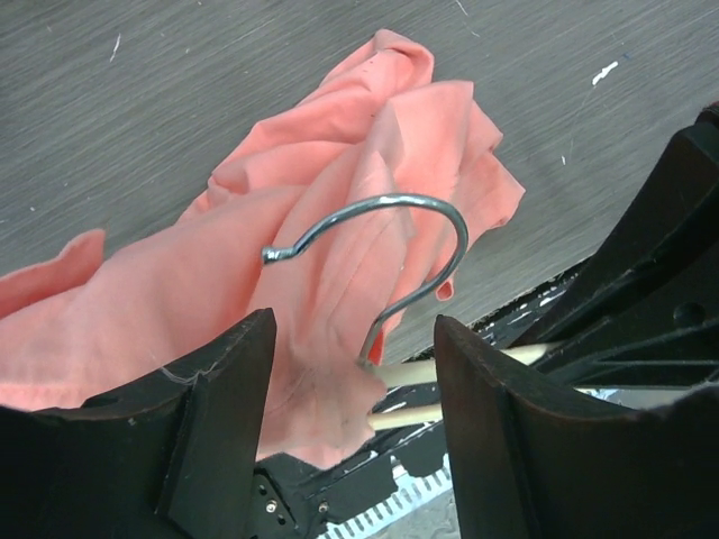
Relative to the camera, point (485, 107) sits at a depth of 41.1 centimeters.
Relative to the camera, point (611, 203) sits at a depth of 42.8 centimeters.
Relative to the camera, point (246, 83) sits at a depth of 39.3 centimeters.
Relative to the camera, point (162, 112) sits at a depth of 38.9 centimeters.
